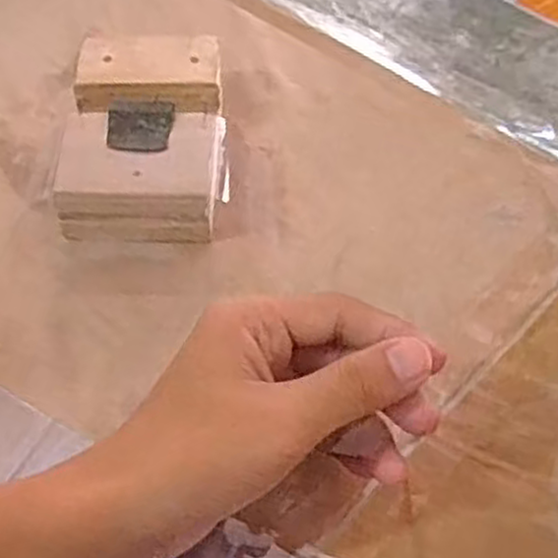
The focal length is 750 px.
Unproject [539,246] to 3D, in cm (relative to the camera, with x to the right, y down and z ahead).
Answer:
(13.6, -1.6, 40.9)

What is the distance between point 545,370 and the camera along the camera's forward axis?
361 mm

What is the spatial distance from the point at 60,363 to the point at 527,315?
23.1cm

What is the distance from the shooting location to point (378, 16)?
55.8 centimetres

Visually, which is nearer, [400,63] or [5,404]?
[5,404]

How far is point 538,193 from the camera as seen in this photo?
1.426 feet

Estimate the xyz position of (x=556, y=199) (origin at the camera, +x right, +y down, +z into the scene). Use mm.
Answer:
(152, -42, 432)

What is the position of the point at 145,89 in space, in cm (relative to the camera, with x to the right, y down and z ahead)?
(-7.5, -10.5, 43.4)

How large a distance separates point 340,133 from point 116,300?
178 mm

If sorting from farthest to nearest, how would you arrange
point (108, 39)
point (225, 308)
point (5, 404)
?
1. point (108, 39)
2. point (5, 404)
3. point (225, 308)

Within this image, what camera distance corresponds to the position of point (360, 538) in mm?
304

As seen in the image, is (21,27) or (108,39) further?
(21,27)

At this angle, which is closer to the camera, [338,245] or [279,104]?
[338,245]

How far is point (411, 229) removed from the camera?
1.368 feet

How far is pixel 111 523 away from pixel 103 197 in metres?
0.188

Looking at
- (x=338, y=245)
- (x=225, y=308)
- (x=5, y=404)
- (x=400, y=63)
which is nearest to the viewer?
(x=225, y=308)

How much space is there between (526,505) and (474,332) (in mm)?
91

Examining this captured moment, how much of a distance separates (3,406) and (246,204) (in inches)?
6.75

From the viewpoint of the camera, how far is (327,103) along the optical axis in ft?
1.604

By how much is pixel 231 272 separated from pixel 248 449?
0.164 metres

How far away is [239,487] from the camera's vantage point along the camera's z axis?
0.243 m

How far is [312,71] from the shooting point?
0.509m

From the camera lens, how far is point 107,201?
381 mm
